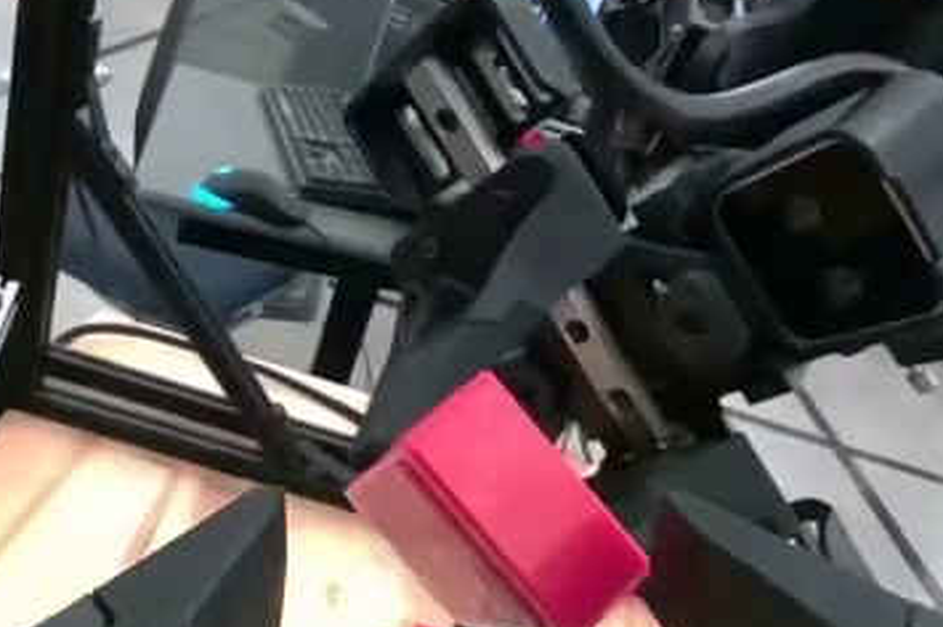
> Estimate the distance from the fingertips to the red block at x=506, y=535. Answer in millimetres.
Distance is 6 mm.
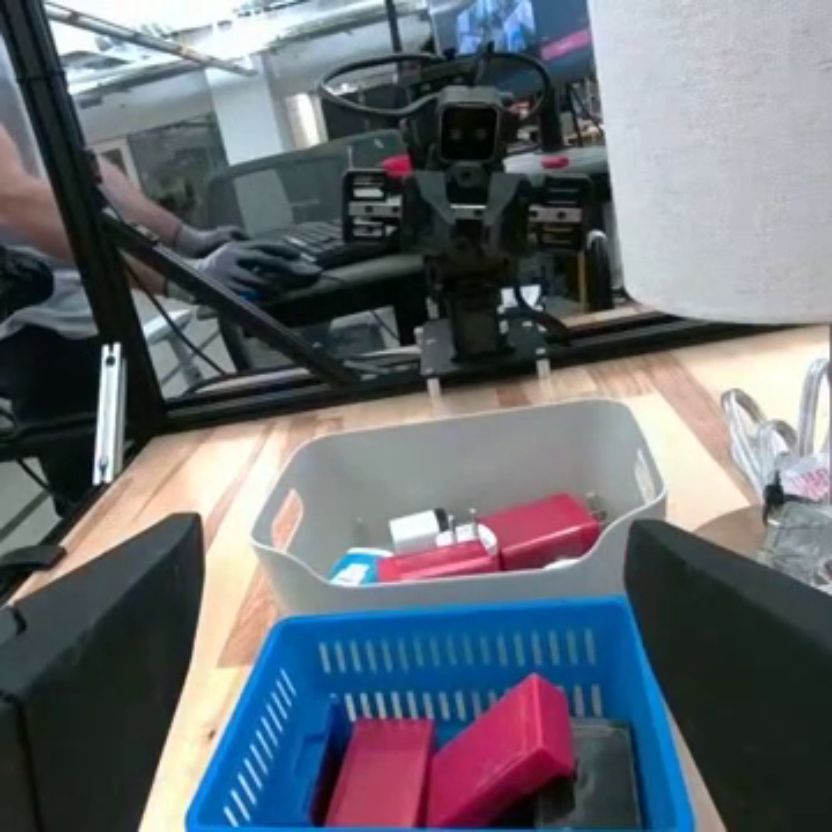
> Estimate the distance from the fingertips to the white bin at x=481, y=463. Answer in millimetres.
Distance is 352 mm.
